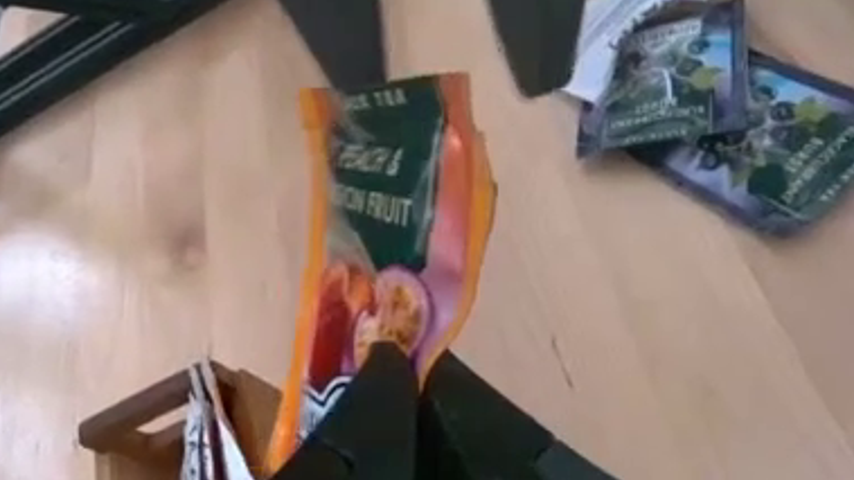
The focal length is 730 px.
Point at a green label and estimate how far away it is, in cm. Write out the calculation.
Position in the image: (388, 134)
Opposite edges: (374, 266), (392, 85)
Size in pixels = √((392 − 374)² + (266 − 85)²) = 182 px
Actual size ≈ 2.9 cm
Distance = focal length × actual size ÷ size in pixels = 730 × 2.9 ÷ 182 = 11.6 cm
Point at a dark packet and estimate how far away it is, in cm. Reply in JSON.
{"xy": [774, 174], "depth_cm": 26.8}
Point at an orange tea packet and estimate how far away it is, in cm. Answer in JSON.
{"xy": [404, 190], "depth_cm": 11.0}
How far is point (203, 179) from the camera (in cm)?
43.9
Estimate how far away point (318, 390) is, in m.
0.118
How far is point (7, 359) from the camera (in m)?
0.454
